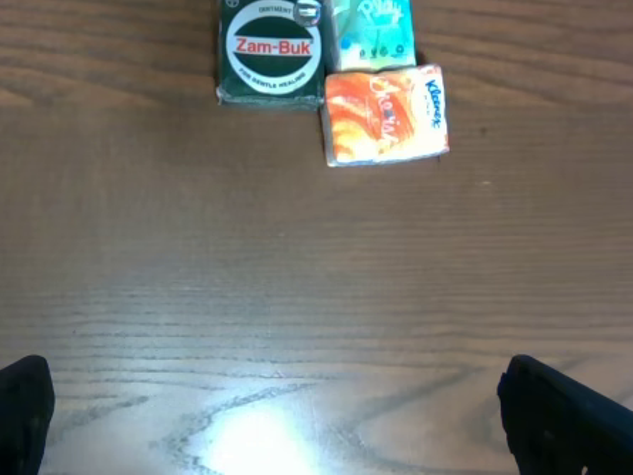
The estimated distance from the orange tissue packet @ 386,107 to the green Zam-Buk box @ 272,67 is 7.1 cm.
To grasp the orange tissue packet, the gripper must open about 7.4 cm.
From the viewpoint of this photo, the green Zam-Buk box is 27.0 cm away.
